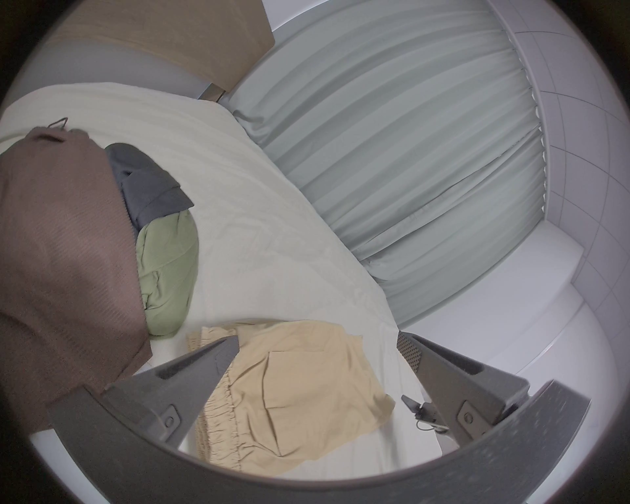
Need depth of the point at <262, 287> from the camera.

293 mm.

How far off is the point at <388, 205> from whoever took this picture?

1141 mm.

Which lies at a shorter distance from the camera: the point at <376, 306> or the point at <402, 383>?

The point at <402, 383>.

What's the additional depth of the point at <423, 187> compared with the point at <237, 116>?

305 mm.

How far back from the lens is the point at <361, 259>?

1371 mm.

